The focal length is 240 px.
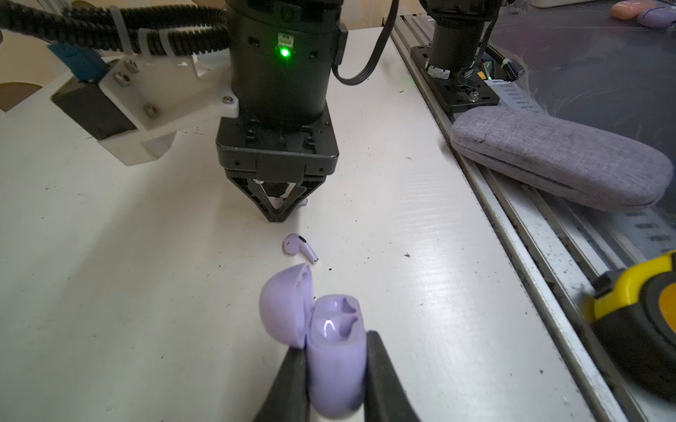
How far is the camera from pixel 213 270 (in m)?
0.20

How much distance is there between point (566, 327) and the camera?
15.4 centimetres

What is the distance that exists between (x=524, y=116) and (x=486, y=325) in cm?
18.6

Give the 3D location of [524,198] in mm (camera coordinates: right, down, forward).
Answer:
(174, -10, 219)

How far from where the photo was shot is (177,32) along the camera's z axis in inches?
4.82

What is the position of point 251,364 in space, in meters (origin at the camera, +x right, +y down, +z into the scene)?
(-0.058, 0.096, 0.157)

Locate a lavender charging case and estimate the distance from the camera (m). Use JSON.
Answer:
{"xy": [336, 365], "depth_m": 0.071}

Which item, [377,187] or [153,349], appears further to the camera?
[377,187]

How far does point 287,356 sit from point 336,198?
170 millimetres

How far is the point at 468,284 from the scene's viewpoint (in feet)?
0.58

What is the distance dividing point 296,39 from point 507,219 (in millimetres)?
210

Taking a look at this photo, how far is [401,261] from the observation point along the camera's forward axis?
19.3 centimetres

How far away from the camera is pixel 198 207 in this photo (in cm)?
24.5

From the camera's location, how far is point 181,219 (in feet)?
0.78

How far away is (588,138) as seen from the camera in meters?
0.19

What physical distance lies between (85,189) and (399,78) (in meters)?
0.45

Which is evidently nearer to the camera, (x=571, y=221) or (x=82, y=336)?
(x=82, y=336)
